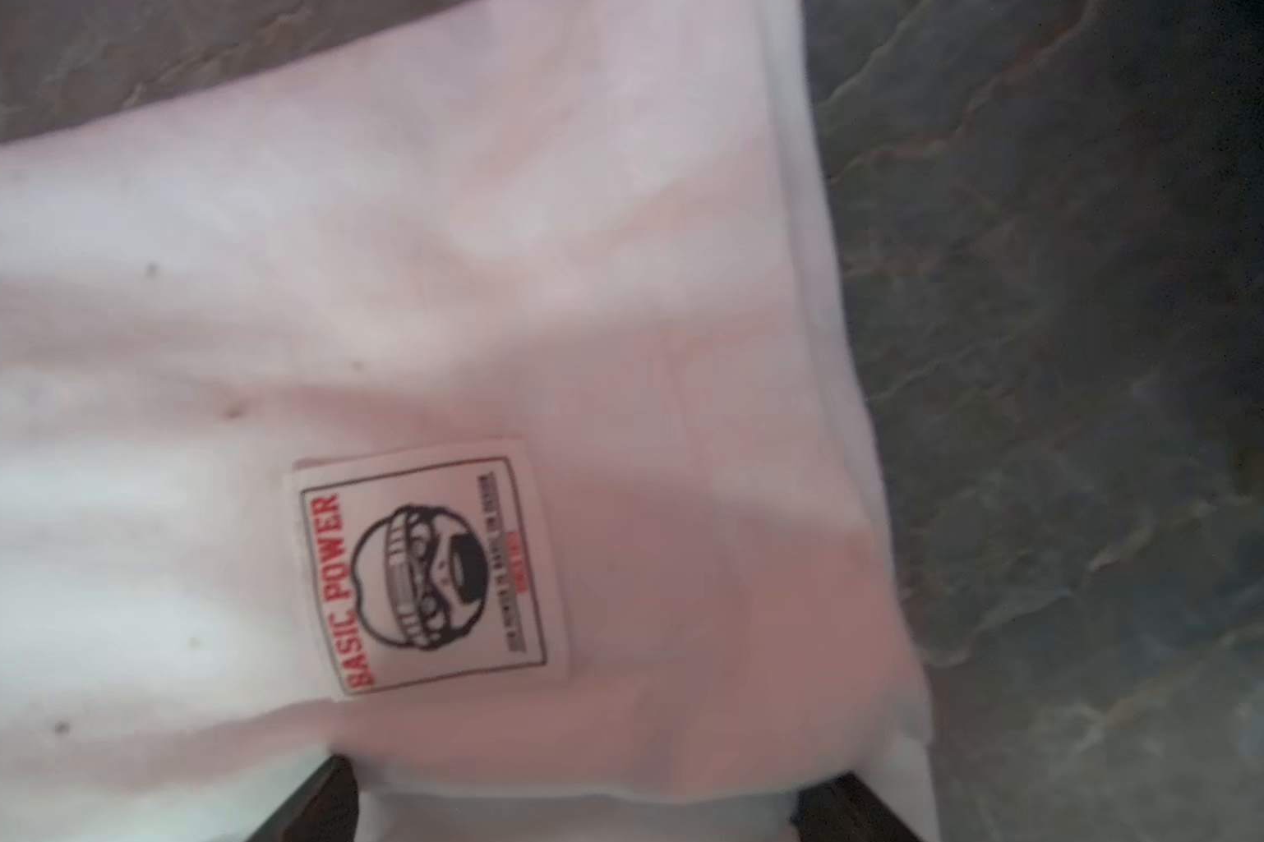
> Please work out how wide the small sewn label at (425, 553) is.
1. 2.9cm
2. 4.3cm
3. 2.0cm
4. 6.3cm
2
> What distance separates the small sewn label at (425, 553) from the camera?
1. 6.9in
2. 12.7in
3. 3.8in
3
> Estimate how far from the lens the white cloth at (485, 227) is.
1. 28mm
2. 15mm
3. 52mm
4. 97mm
4
